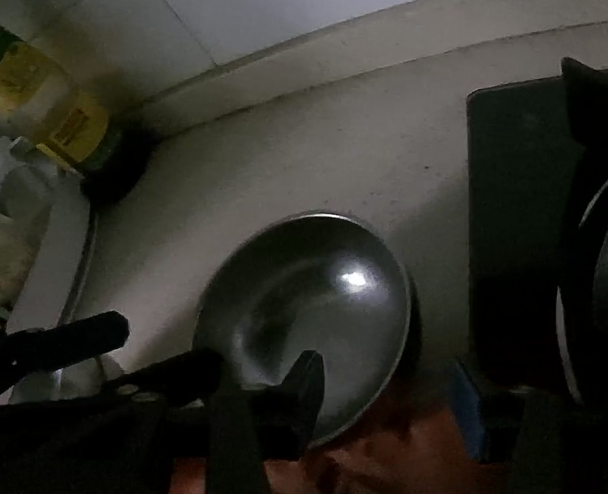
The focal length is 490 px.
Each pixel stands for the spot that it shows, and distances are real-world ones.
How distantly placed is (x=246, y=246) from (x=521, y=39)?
25.3cm

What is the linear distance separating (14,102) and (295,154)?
0.845 feet

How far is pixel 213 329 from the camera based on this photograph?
25.2cm

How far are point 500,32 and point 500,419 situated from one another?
32.7 cm

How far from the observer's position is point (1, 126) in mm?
539

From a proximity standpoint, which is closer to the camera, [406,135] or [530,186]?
[530,186]

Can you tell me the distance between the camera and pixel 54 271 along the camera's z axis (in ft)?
1.304

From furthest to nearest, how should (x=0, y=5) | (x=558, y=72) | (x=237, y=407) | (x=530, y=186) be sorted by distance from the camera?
1. (x=0, y=5)
2. (x=558, y=72)
3. (x=530, y=186)
4. (x=237, y=407)

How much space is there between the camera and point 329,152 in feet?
1.171

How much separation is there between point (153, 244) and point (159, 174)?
84 millimetres

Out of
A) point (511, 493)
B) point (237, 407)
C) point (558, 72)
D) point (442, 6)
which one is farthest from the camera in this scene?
point (442, 6)

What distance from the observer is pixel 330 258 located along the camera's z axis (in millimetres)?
243

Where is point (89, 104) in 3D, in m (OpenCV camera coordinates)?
(-0.206, -0.132, 0.425)

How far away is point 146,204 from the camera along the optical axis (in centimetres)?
45.0

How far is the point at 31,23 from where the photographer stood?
0.391m

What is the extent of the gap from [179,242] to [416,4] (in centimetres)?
26.2

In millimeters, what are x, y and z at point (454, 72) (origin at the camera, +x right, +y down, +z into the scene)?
(107, -129, 338)

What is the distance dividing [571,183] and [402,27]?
189 millimetres

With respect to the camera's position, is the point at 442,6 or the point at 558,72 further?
the point at 442,6

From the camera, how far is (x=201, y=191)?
1.357 feet

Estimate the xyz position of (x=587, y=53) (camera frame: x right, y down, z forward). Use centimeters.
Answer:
(19.3, -13.7, 28.6)

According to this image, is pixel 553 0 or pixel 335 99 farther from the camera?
pixel 335 99

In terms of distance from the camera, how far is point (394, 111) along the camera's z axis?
0.346m
